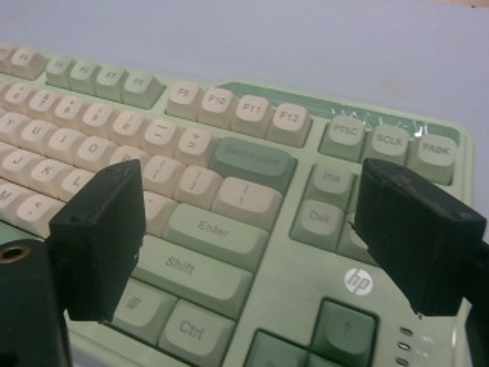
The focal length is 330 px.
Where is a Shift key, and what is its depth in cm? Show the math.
Pixel: (207, 280)
Endpoints: (183, 297), (200, 254)
Apparent span = √((200 − 183)² + (297 − 254)²) = 46 px
Actual span ≈ 1.7 cm
Depth = focal length × actual span ÷ apparent span = 330 × 1.7 ÷ 46 = 12.2 cm
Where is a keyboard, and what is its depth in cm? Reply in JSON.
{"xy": [260, 289], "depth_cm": 12.4}
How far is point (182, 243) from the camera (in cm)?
13.5
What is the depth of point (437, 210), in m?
0.07
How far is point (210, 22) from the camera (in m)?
0.29
